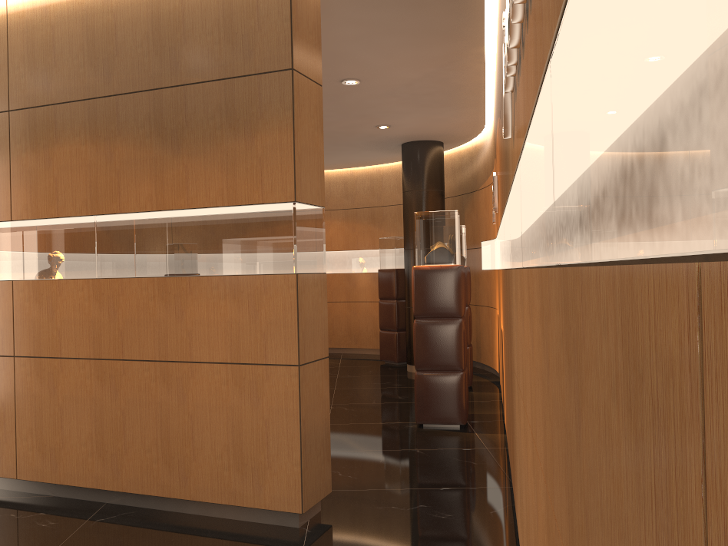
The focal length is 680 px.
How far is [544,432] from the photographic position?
1.64 metres

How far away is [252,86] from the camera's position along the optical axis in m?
3.90

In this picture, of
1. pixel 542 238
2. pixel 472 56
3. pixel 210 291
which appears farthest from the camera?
pixel 472 56

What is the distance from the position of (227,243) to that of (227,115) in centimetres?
75

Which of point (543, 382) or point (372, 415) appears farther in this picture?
point (372, 415)

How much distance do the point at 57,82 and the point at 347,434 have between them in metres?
3.69

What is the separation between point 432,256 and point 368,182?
5.91 meters

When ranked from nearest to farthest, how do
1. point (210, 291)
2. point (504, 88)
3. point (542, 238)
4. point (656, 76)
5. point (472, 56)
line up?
point (656, 76) → point (542, 238) → point (504, 88) → point (210, 291) → point (472, 56)

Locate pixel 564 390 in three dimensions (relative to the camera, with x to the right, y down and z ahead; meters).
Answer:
(0.34, 0.20, 1.17)

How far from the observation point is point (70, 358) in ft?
14.4

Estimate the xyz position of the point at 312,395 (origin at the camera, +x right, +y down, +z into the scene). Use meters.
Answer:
(-0.30, 0.71, 3.95)

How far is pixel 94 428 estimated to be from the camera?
14.2ft

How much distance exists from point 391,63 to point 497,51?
0.98m

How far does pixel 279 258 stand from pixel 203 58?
1.29m

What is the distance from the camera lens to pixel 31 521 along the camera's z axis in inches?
159

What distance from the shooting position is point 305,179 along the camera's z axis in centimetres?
393

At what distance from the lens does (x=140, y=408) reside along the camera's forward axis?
4201mm

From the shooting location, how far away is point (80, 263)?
172 inches

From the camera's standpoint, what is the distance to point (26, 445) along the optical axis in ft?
14.9

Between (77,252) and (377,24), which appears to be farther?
(377,24)

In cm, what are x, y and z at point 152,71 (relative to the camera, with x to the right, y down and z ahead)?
(-130, -124, 415)

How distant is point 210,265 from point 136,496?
1574 mm

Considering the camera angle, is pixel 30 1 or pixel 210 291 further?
pixel 30 1
